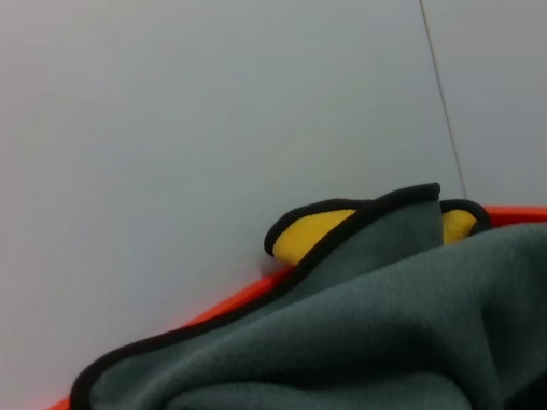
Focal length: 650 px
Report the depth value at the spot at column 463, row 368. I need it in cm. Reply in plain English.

The distance between the lens and the spot at column 463, row 368 is 22.4 cm.

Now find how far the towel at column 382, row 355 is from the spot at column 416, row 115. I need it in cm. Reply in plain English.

In the real scene, the spot at column 416, row 115 and the towel at column 382, row 355 are separated by 23.3 cm, point to point.

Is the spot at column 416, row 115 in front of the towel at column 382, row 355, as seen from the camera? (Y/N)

N

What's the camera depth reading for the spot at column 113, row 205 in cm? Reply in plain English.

In this image, the depth of the spot at column 113, row 205 is roughly 31.6 cm.

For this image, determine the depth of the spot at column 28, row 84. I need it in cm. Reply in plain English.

The depth of the spot at column 28, row 84 is 29.1 cm.

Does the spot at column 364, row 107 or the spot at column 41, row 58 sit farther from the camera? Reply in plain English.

Seen from the camera, of the spot at column 364, row 107 and the spot at column 41, row 58 the further one is the spot at column 364, row 107.

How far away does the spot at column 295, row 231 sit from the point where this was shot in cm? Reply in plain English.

The picture puts the spot at column 295, row 231 at a depth of 35.8 cm.

